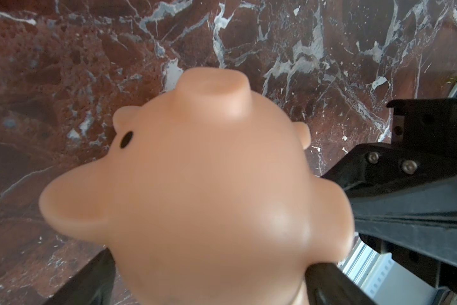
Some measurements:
Q1. How far must the arm move sideways so the gripper is aligned with the peach-tan rounded plastic piggy bank at <202, 180>? Report lengths in mm.
A1. left by 2 millimeters

Q2. Say the depth of the peach-tan rounded plastic piggy bank at <202, 180>.
a: 66 millimeters b: 44 millimeters c: 100 millimeters d: 29 millimeters
A2. a

